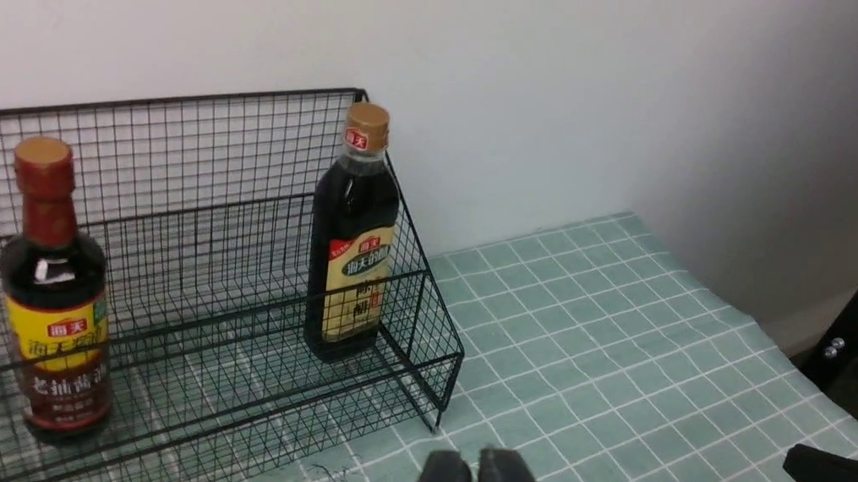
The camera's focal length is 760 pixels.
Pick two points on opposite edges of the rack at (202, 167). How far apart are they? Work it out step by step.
True span ≈ 31.7 cm
Edge pixels: (106, 104), (243, 478)
Apparent span = √((243 - 106)² + (478 - 104)²) = 398 px
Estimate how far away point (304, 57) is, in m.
0.65
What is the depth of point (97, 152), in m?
0.61
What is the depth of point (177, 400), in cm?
67.5
